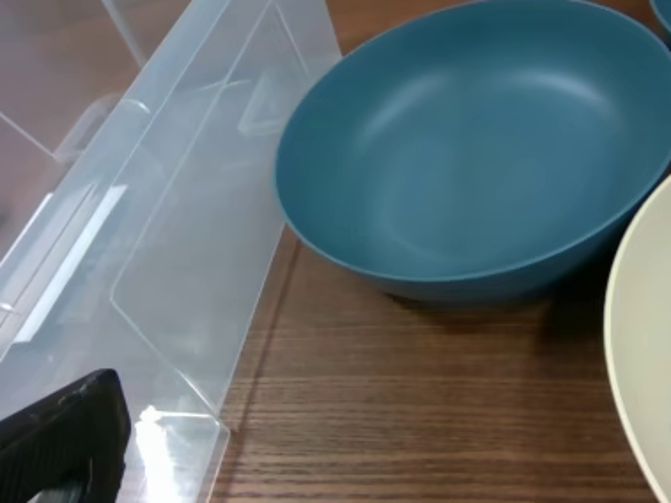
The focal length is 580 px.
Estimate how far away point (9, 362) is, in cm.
15.4
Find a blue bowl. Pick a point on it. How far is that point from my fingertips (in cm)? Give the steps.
Where the fingertips would meet: pixel (415, 400), depth ≈ 9.5 cm
Blue bowl: pixel (478, 144), depth ≈ 33.4 cm
Ahead = object depth - fingertip depth = 33.4 - 9.5 = 23.9 cm
Right of the fingertips ≈ 3.7 cm
Down from the fingertips ≈ -6.1 cm
Distance = √(ahead² + right² + down²) = √(23.9² + 3.7² + (-6.1)²) = 24.9 cm
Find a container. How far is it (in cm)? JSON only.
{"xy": [85, 84], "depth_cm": 48.4}
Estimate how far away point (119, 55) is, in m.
0.46
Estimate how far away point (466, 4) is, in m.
0.35
